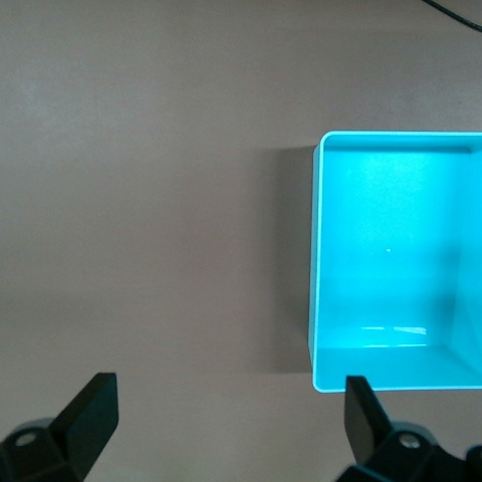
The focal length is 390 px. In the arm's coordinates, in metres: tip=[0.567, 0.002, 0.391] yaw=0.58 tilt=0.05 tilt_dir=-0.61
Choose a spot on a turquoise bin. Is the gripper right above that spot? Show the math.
Turquoise bin: at (316, 261)
Spot straight below the gripper: (244, 239)
Gap right in the image ≈ 0.087 m
Gap up in the image ≈ -0.014 m
Image right, in the arm's axes = (cos(yaw), sin(yaw)) = (cos(0.58), sin(0.58)) = (0.836, 0.548)
Image up, in the arm's axes = (-sin(yaw), cos(yaw)) = (-0.548, 0.836)
Move = gap right × image right + gap up × image up = 0.087 × (0.836, 0.548) + (-0.014) × (-0.548, 0.836) = (0.080, 0.036) m
New position = tip + move = (0.567, 0.002) + (0.080, 0.036) = (0.647, 0.038) m
Length of the move = √(0.080² + 0.036²) = 0.088 m
Lined up (within 0.02 m)? 0.088 ≥ 0.02, so no
